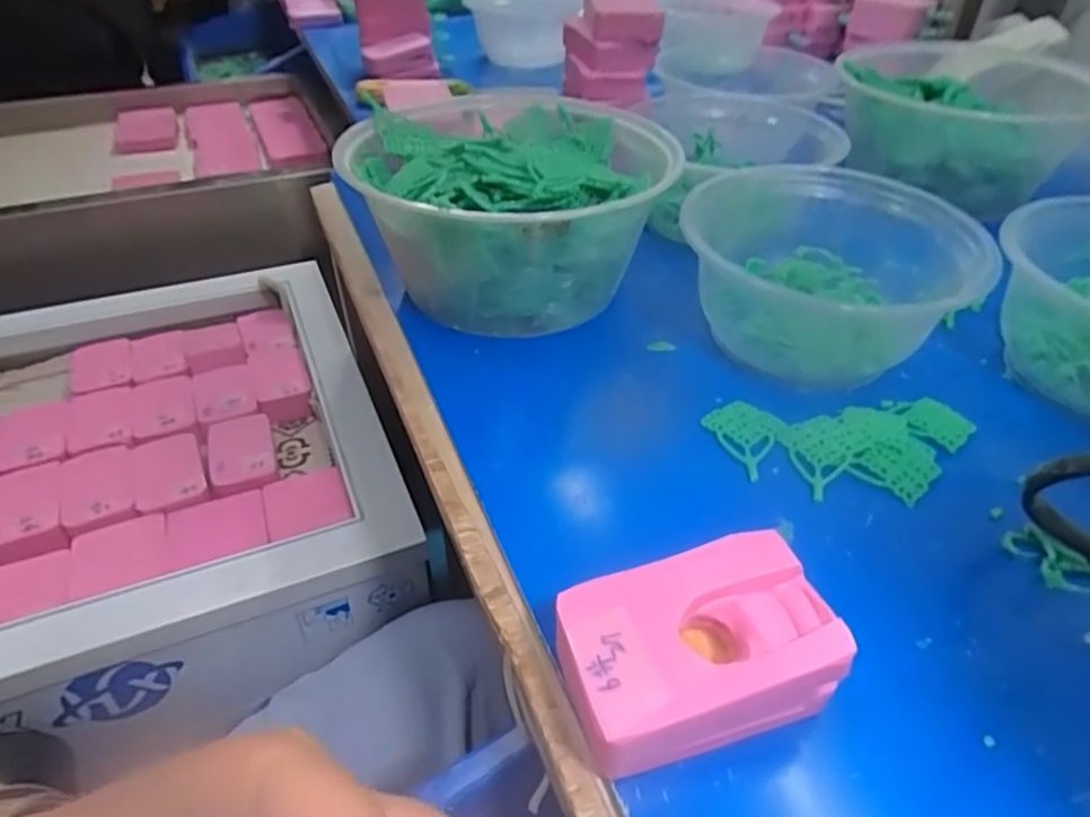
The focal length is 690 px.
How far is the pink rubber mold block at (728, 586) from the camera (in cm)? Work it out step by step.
Endpoints: (573, 708), (843, 620)
True size: about 8.2 cm
Apparent size = sqrt((843 - 573)^2 + (708 - 620)^2) = 284 px
Distance = focal length * true size / apparent size = 690 * 8.2 / 284 = 19.9 cm
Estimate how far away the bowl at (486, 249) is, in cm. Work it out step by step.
Endpoints: (332, 165), (684, 165)
True size: about 18.8 cm
Apparent size = 684 - 332 = 352 px
Distance = focal length * true size / apparent size = 690 * 18.8 / 352 = 36.9 cm
